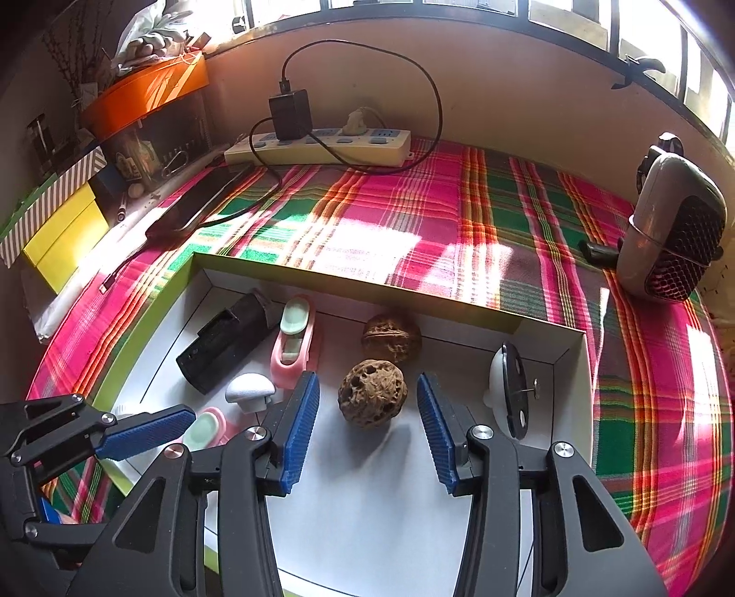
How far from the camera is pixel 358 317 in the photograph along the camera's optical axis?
0.520 ft

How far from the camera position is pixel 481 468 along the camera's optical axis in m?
0.065

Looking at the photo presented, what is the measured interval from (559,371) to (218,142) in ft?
2.063

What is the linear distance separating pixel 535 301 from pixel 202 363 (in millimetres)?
211

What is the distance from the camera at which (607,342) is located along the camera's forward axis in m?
0.144

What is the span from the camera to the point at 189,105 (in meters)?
0.333

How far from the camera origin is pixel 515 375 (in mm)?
109

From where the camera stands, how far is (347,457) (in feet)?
0.392

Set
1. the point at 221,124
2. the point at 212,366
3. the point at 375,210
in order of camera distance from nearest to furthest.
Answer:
1. the point at 212,366
2. the point at 375,210
3. the point at 221,124

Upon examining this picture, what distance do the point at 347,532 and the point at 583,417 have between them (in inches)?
4.65

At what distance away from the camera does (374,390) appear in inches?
4.38

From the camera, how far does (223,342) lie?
0.450ft

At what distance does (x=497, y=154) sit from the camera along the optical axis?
326 millimetres

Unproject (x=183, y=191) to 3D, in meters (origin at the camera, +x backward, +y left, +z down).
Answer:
(-0.322, 0.264, -0.169)

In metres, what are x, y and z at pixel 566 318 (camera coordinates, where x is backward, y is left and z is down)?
(-0.159, -0.139, 0.007)

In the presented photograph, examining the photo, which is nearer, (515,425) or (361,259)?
(515,425)

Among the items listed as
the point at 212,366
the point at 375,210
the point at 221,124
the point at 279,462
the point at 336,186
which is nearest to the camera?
the point at 279,462

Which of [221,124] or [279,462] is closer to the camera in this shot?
[279,462]

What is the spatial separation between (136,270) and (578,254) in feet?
1.404

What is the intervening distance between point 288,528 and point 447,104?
0.467 m

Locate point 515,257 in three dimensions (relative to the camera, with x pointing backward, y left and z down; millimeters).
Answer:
(-194, -116, -39)

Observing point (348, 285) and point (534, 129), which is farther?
point (534, 129)

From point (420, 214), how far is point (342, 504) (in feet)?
0.724
